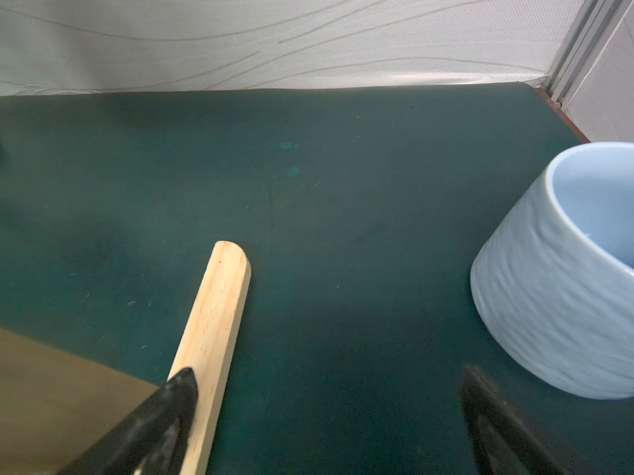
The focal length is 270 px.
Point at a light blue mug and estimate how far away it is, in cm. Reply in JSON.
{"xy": [594, 267], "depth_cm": 10.9}
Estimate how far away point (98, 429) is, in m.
0.15
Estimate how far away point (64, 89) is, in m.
0.44
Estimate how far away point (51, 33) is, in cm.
38.0
